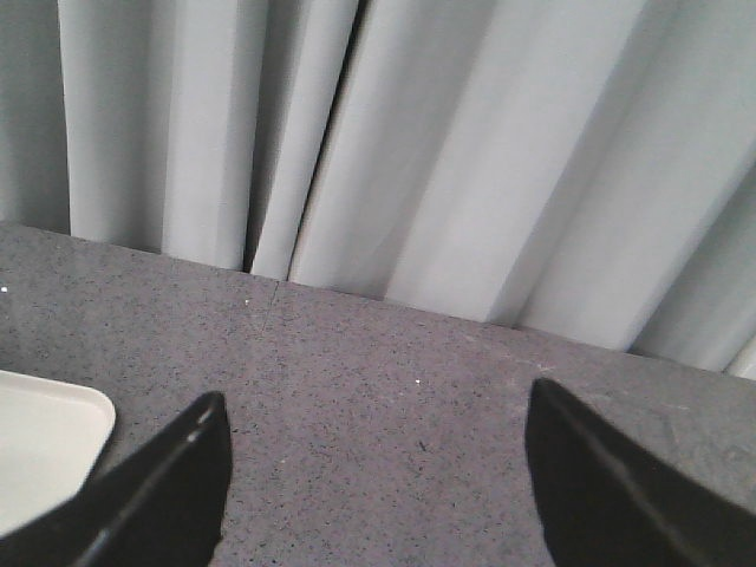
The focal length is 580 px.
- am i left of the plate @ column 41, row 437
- no
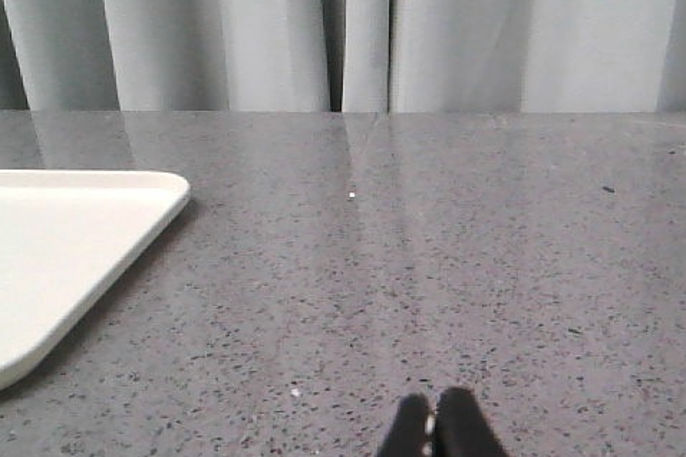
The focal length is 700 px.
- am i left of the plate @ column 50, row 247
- no
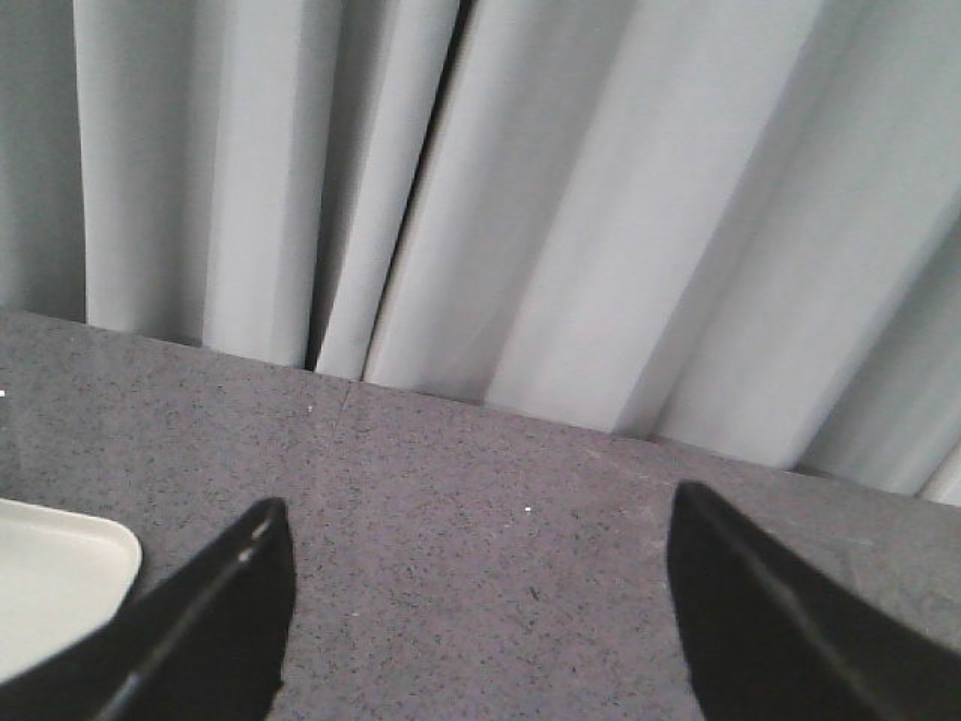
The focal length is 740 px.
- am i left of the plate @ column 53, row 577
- no
